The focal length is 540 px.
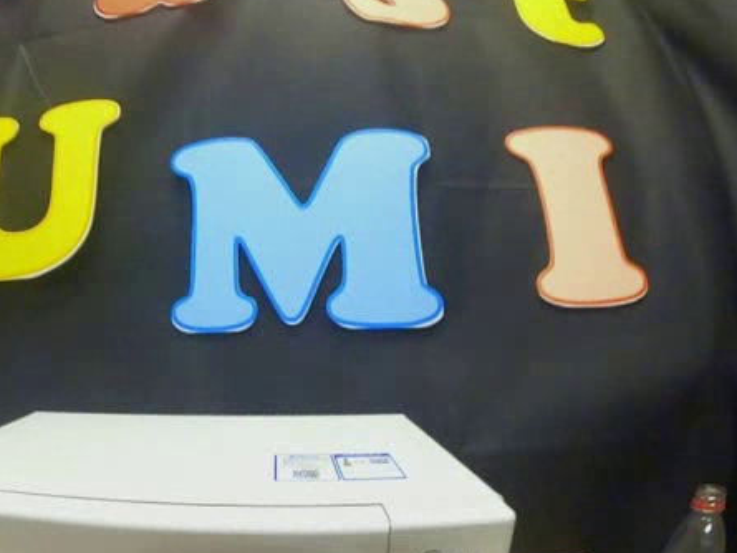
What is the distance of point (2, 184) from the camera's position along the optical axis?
0.662m

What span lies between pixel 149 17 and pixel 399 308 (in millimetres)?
675

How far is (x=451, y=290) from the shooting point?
2.276ft

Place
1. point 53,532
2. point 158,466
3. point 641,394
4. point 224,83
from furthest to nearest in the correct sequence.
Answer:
point 224,83 > point 641,394 > point 158,466 > point 53,532

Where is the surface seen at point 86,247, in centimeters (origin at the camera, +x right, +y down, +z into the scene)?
(-37.3, -5.9, 66.4)

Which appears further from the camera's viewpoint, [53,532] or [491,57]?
[491,57]

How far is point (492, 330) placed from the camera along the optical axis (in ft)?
2.242

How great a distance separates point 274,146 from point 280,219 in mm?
123

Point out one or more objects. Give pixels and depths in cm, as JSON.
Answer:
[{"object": "white microwave", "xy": [187, 545], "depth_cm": 21.8}, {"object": "sticker", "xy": [343, 466], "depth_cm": 33.0}]

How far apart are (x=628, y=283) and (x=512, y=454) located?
303mm

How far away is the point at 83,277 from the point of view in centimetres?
65.4

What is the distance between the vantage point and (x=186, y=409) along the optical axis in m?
0.643

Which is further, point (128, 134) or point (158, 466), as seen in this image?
point (128, 134)

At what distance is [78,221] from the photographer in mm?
669

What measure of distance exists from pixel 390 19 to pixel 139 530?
0.867 meters

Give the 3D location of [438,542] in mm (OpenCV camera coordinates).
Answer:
(42, 151, 244)

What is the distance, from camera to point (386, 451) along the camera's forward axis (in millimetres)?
371

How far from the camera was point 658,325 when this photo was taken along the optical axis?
25.90 inches
